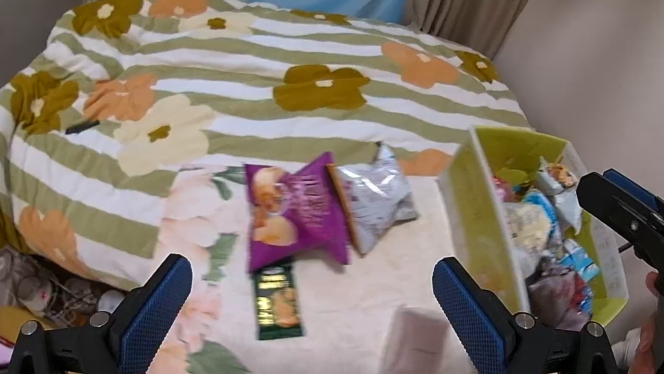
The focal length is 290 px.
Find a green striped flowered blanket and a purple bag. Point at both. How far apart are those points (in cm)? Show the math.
Green striped flowered blanket: at (188, 81), depth ≈ 75.7 cm
Purple bag: at (296, 209), depth ≈ 29.0 cm
Offset across the image ≈ 46.0 cm
Depth offset = 75.7 - 29.0 = 46.7 cm
Distance = √(offset across the image² + depth offset²) = √(46.0² + 46.7²) = 65.6 cm
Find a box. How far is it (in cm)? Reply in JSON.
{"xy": [484, 246], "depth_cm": 29.8}
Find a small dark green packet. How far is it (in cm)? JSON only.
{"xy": [278, 317], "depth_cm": 28.8}
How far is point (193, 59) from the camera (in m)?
0.80
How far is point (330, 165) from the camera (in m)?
0.34
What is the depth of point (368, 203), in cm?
32.5
